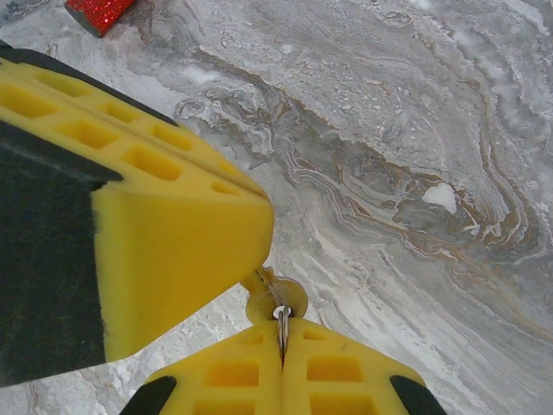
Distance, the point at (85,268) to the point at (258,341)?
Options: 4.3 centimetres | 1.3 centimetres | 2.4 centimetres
4.3 centimetres
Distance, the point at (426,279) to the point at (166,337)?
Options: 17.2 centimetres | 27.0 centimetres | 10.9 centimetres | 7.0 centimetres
17.2 centimetres
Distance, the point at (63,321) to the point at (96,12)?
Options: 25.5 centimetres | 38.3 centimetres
38.3 centimetres
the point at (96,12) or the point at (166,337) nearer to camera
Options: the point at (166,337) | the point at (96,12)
the point at (166,337)
